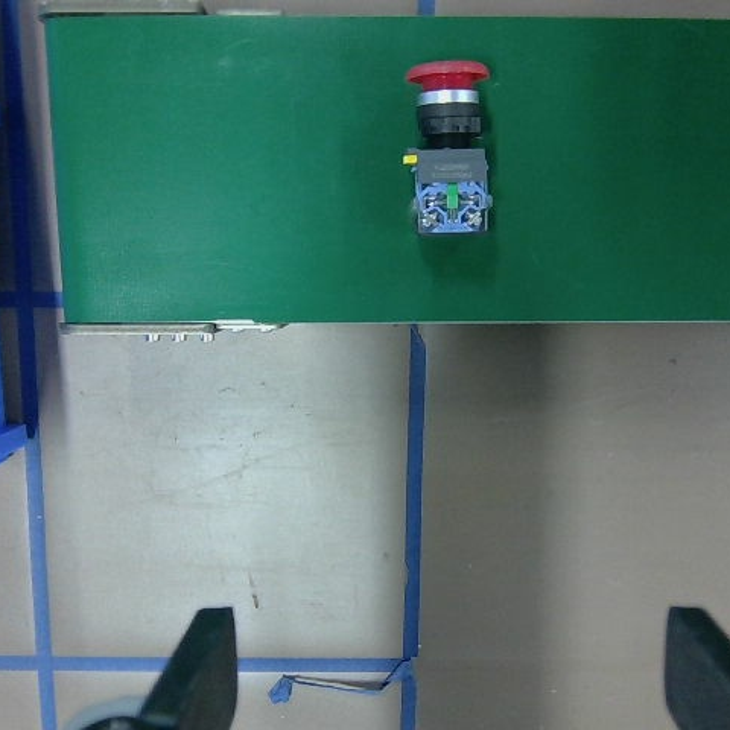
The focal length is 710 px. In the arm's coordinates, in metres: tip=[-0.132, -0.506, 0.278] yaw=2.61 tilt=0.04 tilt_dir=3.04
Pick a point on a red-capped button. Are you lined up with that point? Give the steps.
Red-capped button: pixel (437, 75)
Where the gripper would land: (409, 415)
Offset right in the image: about 0.015 m
Offset up in the image: about 0.180 m
Image right, in the arm's axes = (cos(yaw), sin(yaw)) = (cos(2.61), sin(2.61)) = (-0.862, 0.507)
Image up, in the arm's axes = (-sin(yaw), cos(yaw)) = (-0.507, -0.862)
Move = offset right * image right + offset up * image up = 0.015 * (-0.862, 0.507) + 0.180 * (-0.507, -0.862) = (-0.104, -0.148) m
New position = tip + move = (-0.132, -0.506) + (-0.104, -0.148) = (-0.236, -0.654) m
Distance to move = sqrt((-0.104)^2 + (-0.148)^2) = 0.181 m
Lined up (within 0.02 m)? 0.181 >= 0.02, so no
